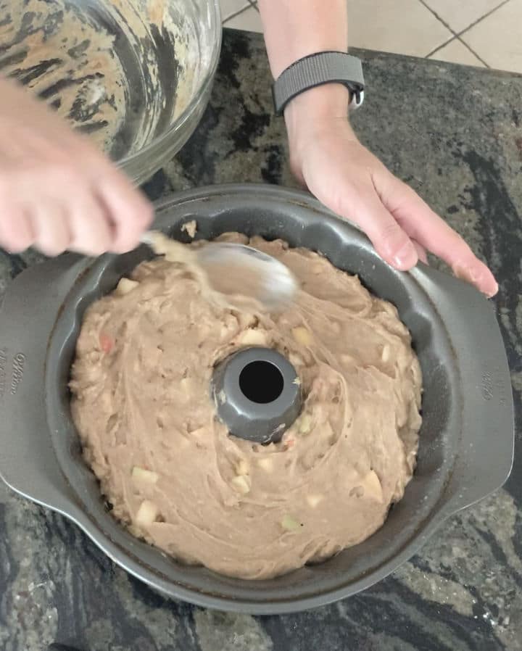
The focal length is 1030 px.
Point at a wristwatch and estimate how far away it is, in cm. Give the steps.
Location: (320, 77)
Opposite edges: (272, 86), (362, 69)
Apparent span = √((362 − 272)² + (86 − 69)²) = 92 px
Actual span ≈ 6.1 cm
Distance from the camera = focal length × actual span / apparent span = 1030 × 6.1 / 92 = 68.3 cm
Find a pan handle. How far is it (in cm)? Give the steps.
Location: (475, 388)
Opposite edges: (462, 282), (488, 493)
Apparent span = √((488 − 462)² + (493 − 282)²) = 213 px
Actual span ≈ 12.9 cm
Distance from the camera = focal length × actual span / apparent span = 1030 × 12.9 / 213 = 62.4 cm
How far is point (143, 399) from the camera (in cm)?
63.2
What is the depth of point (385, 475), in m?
0.64
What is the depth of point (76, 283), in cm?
62.4
